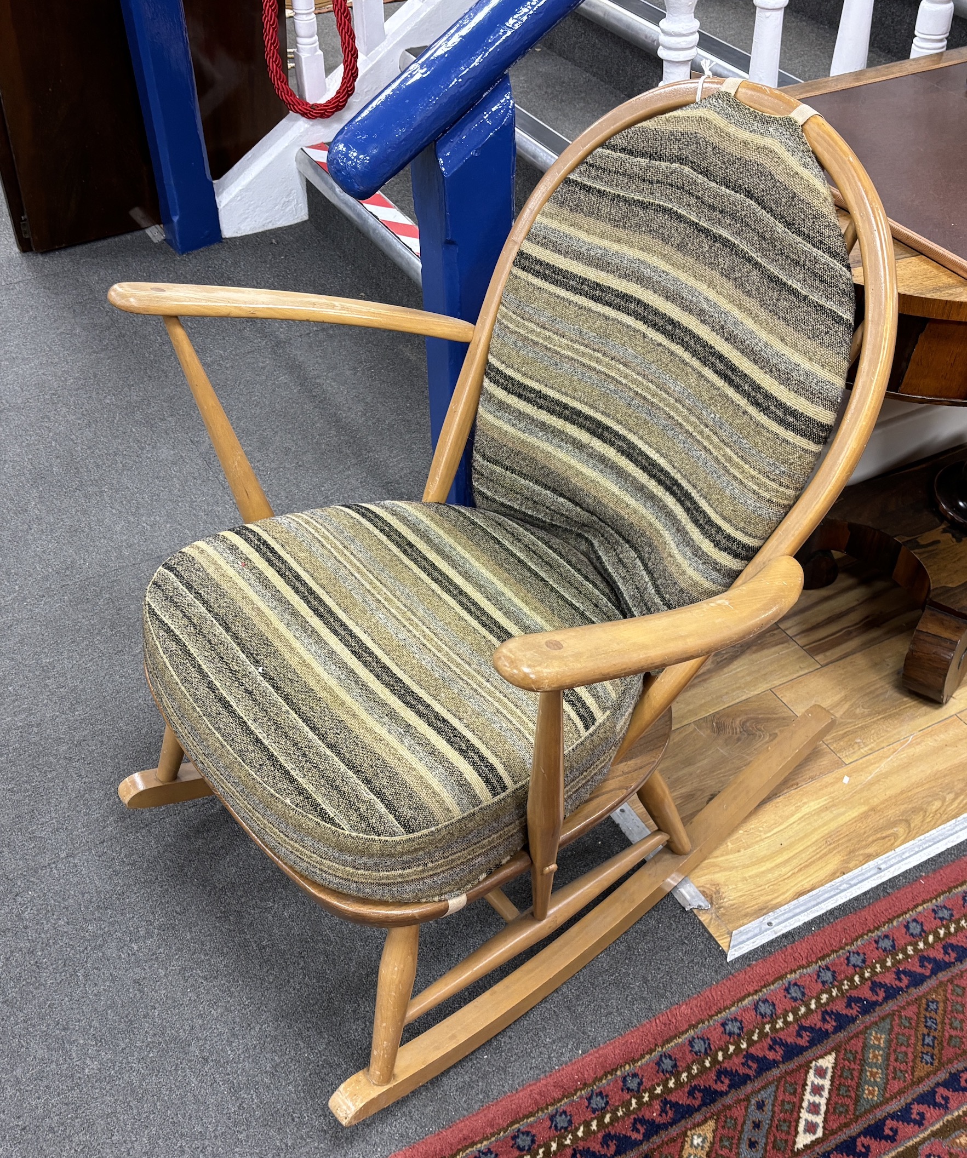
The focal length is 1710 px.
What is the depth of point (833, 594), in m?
2.028
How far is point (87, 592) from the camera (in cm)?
202.1
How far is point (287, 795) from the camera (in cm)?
132.9
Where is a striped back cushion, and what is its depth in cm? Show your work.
Position in the image: (672, 352)
Edges: (616, 597), (737, 102)
Size in the image = sqrt((737 - 616)**2 + (597 - 102)**2) = 510 px
Actual size ~ 43.4 cm
Depth = focal length * actual size / size in the image = 1710 * 43.4 / 510 = 145.5 cm
